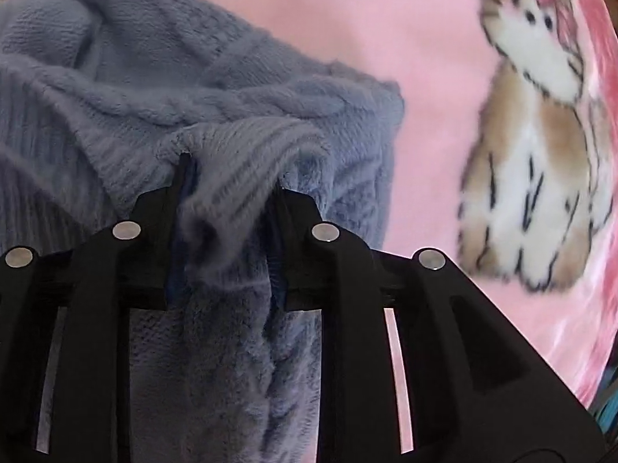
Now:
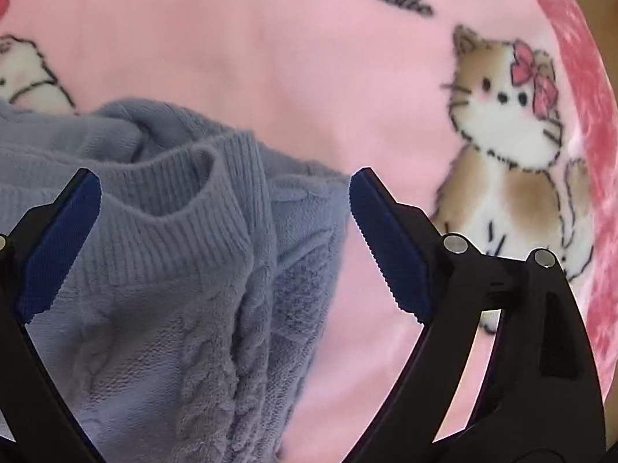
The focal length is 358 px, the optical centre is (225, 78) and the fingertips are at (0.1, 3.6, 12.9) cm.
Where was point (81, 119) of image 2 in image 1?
[7, 3]
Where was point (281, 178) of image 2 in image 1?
[303, 82]
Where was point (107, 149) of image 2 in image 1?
[39, 39]
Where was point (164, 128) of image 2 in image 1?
[124, 7]
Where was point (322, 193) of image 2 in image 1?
[367, 104]
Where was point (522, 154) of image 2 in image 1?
[552, 82]
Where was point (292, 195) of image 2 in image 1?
[323, 106]
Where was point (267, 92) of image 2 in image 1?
out of view
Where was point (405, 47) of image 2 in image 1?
out of view
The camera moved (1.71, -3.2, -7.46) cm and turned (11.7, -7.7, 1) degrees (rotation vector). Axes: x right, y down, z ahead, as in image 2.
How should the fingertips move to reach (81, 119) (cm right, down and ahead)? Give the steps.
In image 1: (7, 3)
Lens distortion: too large to triangulate
Estimated depth: about 24.2 cm
Right of the camera: about -10.4 cm
Down from the camera: about 3.0 cm
From the fingertips = (right, down, depth) - fingertips = (-10.4, 3.0, 24.2) - (0.1, 3.6, 12.9) = (-10.5, -0.6, 11.3) cm
If I closed now, would that point be between the fingertips? no
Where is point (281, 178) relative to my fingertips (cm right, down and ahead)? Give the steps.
In image 1: (303, 82)
Lens distortion: small
Without the rotation = (303, 82) rotated by (-11.7, 7.7, -1) degrees = (359, 156)
Disparity in x = 359 - 281 = 78 px
Pixels from centre = 359 - 225 = 134 px
Depth = (focal length * move right - pixels from centre * move ahead) / disparity = (358 * 1.71 - 134 * (-7.46)) / 78 = (612.18 - (-999.64)) / 78 = 1611.82 / 78 = 20.7 cm
Right of the camera: about 3.3 cm
Down from the camera: about 6.0 cm
From the fingertips = (right, down, depth) - fingertips = (3.3, 6.0, 20.7) - (0.1, 3.6, 12.9) = (3.2, 2.4, 7.8) cm
If I closed now, would that point be between the fingertips? no
